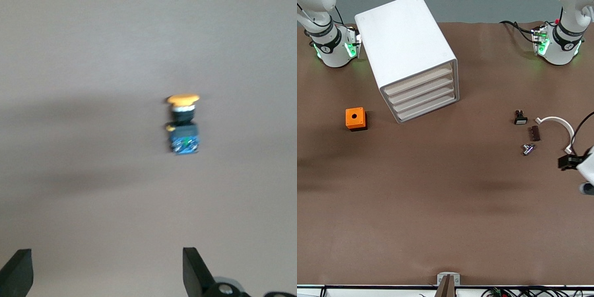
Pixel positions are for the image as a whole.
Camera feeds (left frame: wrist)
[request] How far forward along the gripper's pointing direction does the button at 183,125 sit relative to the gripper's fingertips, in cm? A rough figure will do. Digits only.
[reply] 18
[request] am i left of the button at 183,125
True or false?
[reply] True
